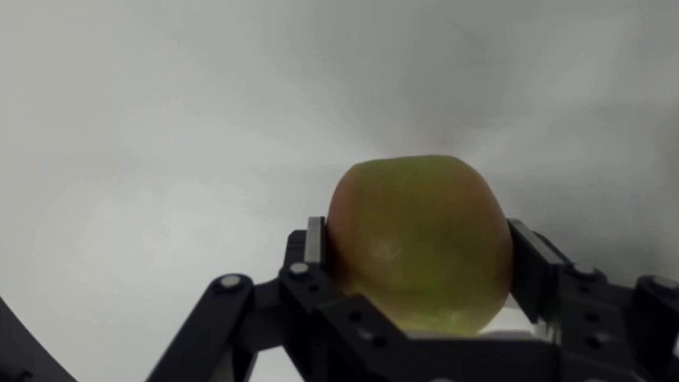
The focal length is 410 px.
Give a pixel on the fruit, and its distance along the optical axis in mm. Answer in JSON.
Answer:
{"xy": [418, 207], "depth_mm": 134}

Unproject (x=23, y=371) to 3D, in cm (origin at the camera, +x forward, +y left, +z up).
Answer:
(294.0, 227.8, -130.1)

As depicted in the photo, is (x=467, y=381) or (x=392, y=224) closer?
(x=467, y=381)

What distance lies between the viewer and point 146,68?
195mm

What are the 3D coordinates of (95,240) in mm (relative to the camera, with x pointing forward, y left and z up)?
(293, 175, -36)

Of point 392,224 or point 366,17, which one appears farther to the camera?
point 366,17

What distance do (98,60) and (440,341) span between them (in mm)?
200

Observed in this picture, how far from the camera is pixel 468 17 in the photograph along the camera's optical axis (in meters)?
0.153

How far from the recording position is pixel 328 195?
0.220 metres

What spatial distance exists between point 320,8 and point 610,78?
112mm

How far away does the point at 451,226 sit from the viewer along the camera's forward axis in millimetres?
134

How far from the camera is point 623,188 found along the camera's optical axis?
0.597ft

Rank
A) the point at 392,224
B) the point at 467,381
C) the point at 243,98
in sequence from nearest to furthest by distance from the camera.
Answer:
the point at 467,381 < the point at 392,224 < the point at 243,98

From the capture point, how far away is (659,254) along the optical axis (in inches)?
7.84

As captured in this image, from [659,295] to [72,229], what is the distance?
32.9cm

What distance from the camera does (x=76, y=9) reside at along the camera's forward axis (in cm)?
18.3

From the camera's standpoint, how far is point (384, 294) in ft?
0.439

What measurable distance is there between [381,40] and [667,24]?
9.6 cm
